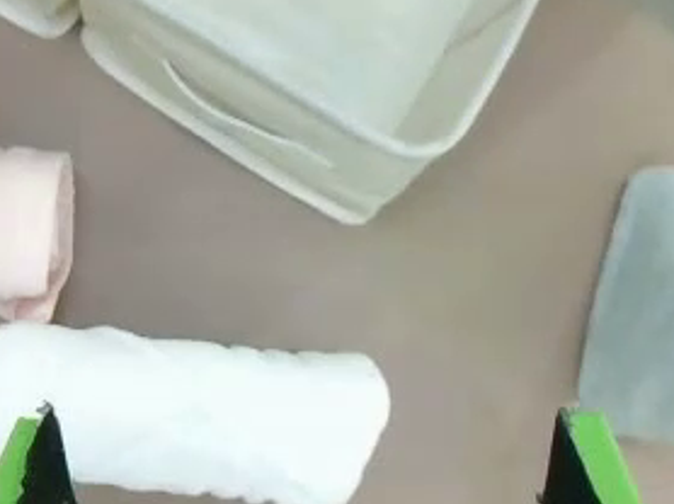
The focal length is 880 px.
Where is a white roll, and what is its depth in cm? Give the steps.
Position in the image: (161, 415)
Endpoints: (169, 489), (184, 342)
Apparent size = √((184 - 169)² + (489 - 342)²) = 148 px
Actual size ≈ 7.8 cm
Depth = focal length × actual size / apparent size = 880 × 7.8 / 148 = 46.4 cm
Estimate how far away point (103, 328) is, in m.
0.466
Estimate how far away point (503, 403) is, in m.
0.544
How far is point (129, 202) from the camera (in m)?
0.525
